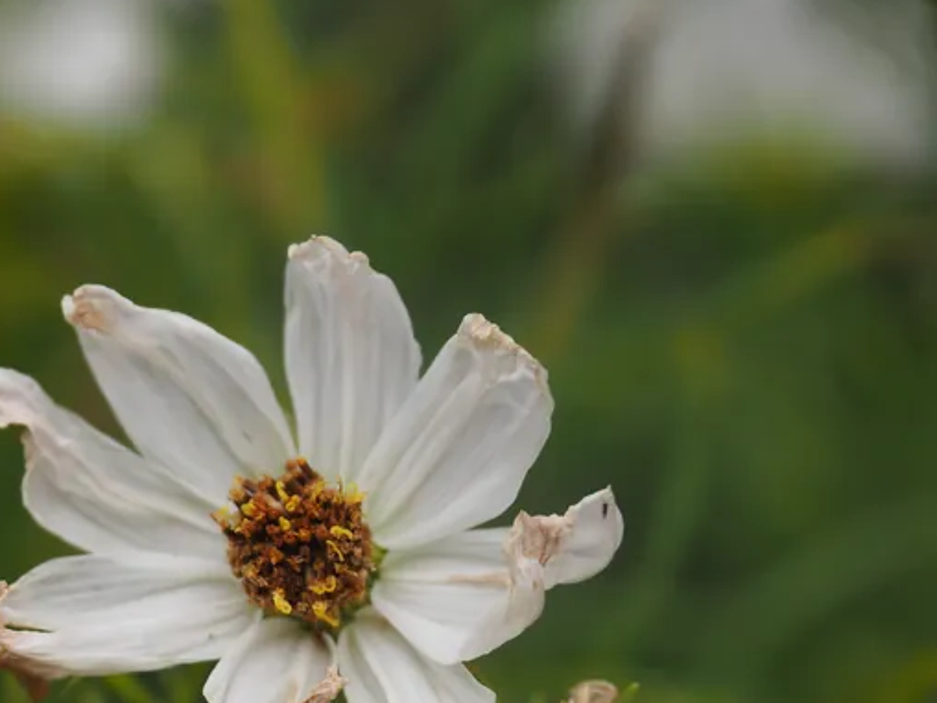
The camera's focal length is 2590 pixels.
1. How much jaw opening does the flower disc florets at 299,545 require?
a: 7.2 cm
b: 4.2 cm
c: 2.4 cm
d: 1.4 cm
d: 1.4 cm
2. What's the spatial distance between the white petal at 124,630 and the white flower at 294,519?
2.0 cm
